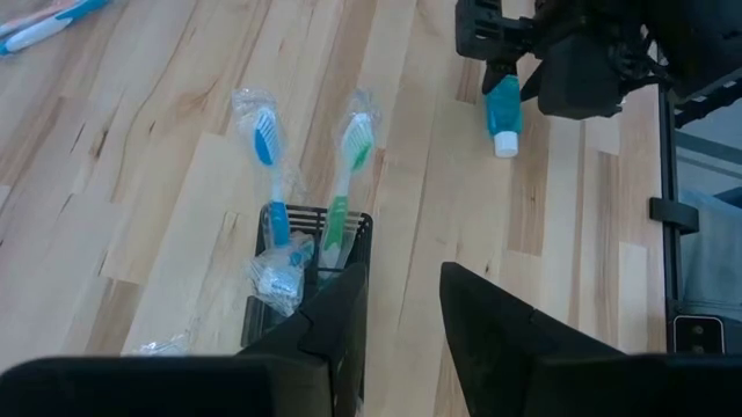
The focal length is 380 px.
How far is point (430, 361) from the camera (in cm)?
33.5
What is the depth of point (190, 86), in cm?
36.6
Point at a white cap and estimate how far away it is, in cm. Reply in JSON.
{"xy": [506, 138], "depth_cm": 36.4}
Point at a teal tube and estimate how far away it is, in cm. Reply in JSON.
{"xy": [503, 97], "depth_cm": 37.0}
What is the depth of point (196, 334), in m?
0.310
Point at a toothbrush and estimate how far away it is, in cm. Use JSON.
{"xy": [52, 24], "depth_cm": 35.2}
